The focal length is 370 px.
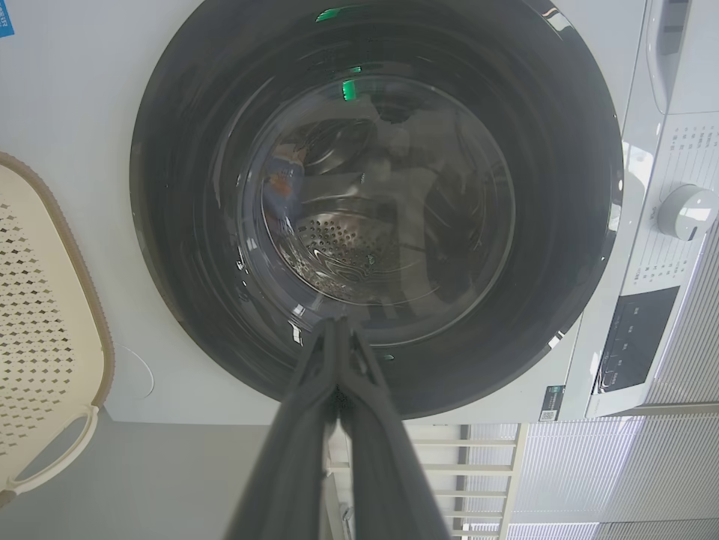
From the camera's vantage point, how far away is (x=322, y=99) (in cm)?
33.4

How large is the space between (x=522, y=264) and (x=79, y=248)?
0.459 m

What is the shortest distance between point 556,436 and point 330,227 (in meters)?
1.637

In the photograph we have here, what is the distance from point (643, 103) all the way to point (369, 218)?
0.270 m

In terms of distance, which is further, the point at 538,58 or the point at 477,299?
the point at 477,299

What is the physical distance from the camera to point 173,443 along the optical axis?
72.3cm

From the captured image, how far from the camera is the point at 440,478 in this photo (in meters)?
1.625

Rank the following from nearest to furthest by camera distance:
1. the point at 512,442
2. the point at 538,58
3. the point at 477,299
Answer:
the point at 538,58 < the point at 477,299 < the point at 512,442

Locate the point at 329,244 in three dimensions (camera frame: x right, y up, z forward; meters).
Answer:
(-0.034, 0.030, 0.427)

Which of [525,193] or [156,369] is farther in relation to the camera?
[156,369]

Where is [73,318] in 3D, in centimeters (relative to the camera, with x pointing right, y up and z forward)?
(-31.3, -5.3, 38.3)

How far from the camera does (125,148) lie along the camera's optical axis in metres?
0.345

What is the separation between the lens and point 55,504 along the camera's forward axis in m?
0.445

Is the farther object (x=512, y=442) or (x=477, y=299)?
(x=512, y=442)

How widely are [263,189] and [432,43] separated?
20.7 cm

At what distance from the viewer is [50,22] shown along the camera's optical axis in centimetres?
29.7

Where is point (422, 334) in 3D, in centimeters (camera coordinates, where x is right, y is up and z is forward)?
(7.2, -7.4, 42.0)

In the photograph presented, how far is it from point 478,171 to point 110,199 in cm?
38.0

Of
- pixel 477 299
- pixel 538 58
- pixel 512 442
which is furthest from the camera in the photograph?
pixel 512 442

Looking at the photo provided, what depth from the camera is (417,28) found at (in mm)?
280

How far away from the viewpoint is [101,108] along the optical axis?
32.9 cm

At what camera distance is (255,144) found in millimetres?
343

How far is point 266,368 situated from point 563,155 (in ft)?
1.184
